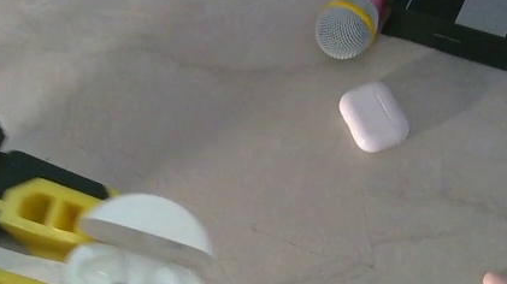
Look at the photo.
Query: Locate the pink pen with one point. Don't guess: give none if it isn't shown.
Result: none
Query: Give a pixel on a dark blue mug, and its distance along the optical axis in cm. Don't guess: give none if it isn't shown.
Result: none
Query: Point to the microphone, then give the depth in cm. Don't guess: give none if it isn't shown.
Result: (359,12), 39.2 cm
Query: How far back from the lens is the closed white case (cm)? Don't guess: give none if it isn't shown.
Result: about 38.4 cm
